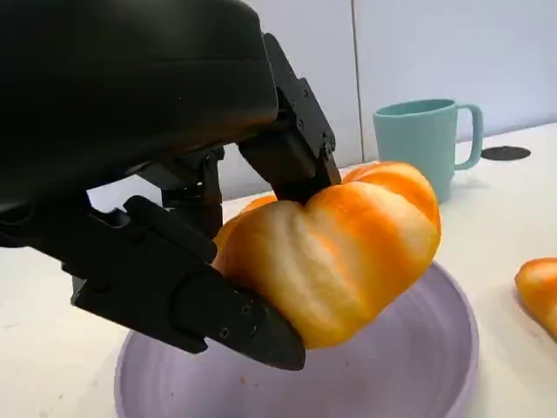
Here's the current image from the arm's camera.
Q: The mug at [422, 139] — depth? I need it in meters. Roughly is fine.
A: 0.33 m
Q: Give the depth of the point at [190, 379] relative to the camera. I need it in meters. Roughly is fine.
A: 0.21 m
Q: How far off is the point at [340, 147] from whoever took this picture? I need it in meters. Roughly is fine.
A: 0.52 m
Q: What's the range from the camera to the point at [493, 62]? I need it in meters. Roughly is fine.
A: 0.48 m
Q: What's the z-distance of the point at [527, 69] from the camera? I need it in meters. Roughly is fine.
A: 0.50 m
